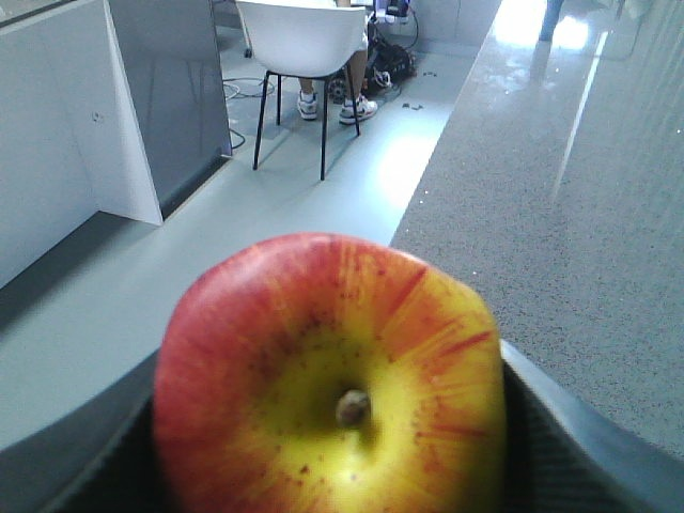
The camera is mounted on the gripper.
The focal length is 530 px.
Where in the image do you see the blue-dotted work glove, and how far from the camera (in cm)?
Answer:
I can't answer that: there isn't a blue-dotted work glove in the photo.
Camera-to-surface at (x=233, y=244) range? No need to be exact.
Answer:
roughly 218cm
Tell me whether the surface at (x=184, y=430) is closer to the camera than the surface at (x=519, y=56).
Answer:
yes
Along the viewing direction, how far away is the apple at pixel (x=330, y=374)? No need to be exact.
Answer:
roughly 9cm
